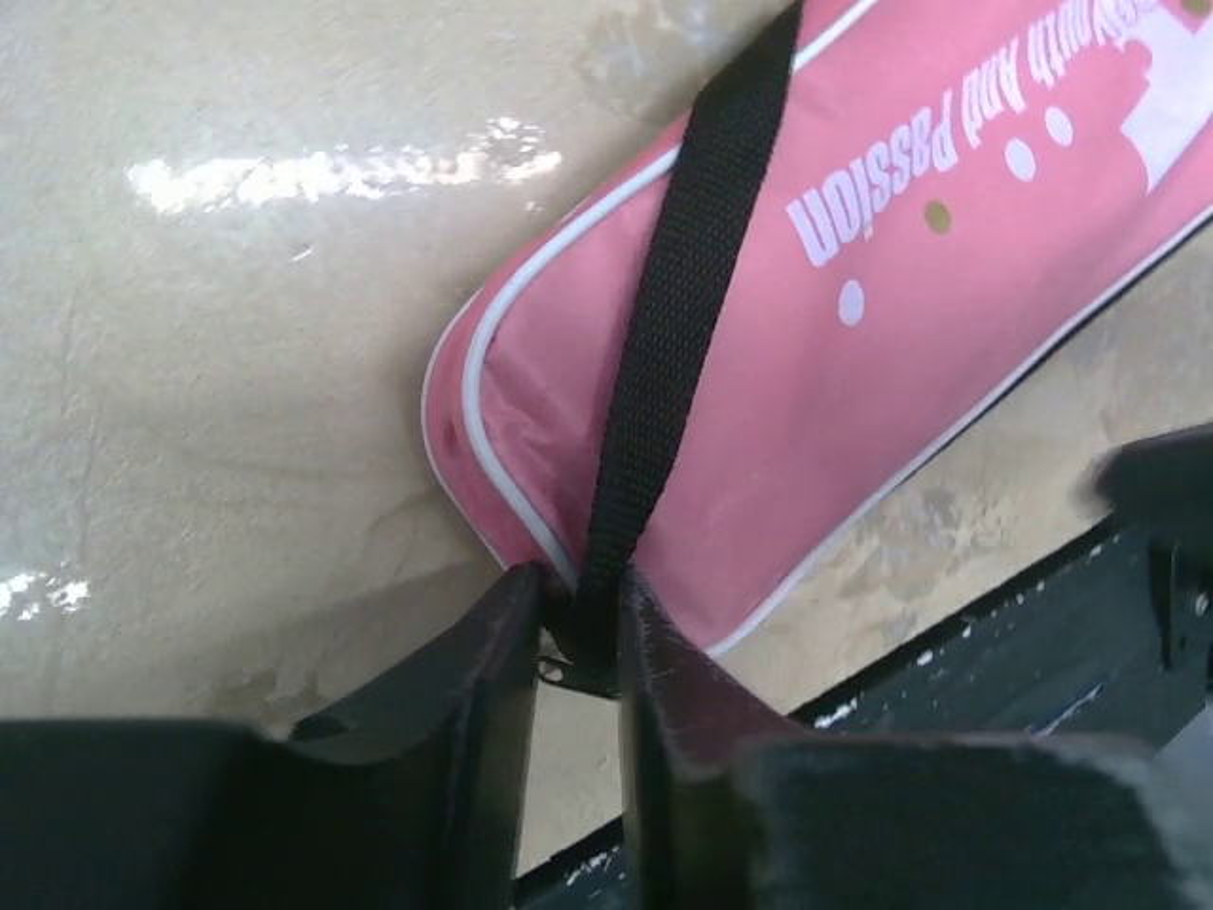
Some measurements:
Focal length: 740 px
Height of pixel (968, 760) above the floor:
135 millimetres
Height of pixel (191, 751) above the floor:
117 millimetres
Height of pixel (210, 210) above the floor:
0 millimetres
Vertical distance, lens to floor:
153 millimetres
